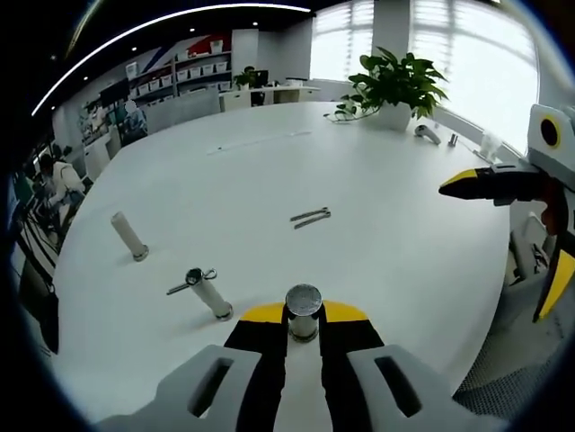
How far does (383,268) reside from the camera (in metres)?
0.19

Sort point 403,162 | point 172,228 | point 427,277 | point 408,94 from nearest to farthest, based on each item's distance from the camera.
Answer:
point 427,277
point 172,228
point 403,162
point 408,94

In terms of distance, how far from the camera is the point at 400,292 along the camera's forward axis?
164 millimetres

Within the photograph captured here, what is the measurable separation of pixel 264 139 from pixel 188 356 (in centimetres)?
48.0

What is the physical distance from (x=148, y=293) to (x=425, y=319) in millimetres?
287

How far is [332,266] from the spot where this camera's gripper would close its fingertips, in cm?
7.9

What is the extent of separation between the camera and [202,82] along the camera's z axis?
10.505 feet

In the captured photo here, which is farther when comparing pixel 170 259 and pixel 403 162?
pixel 403 162

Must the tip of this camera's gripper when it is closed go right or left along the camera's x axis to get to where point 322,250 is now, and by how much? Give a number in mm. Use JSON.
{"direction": "right", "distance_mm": 21}

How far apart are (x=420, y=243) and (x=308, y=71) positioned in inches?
169.67

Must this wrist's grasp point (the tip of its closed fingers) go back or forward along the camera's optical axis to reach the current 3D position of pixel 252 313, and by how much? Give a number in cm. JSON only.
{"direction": "back", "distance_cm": 2.5}

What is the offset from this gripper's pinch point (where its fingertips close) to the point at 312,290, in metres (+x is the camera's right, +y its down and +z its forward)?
(0.004, -0.018, -0.010)

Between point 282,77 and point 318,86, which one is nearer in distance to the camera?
point 318,86

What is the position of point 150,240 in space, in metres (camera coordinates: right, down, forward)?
(-0.203, 0.028, 0.199)

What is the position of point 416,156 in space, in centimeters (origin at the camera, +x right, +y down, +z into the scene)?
(33.3, -18.2, 44.9)

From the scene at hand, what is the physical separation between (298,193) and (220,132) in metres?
0.43

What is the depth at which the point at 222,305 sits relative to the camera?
13.2cm

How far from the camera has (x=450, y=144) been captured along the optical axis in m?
0.65

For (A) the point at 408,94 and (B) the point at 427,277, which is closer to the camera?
(B) the point at 427,277

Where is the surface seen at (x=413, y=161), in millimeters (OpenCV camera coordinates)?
(293, -151, 412)

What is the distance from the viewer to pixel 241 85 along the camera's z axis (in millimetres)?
2414

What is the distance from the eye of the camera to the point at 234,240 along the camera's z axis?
0.21 metres

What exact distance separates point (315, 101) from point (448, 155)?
111.66 inches

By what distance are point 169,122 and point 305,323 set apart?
1.08m

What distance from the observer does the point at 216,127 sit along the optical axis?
1.922 feet

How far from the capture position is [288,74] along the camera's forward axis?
142.78 inches

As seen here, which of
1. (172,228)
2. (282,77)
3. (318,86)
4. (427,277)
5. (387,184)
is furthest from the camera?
(282,77)
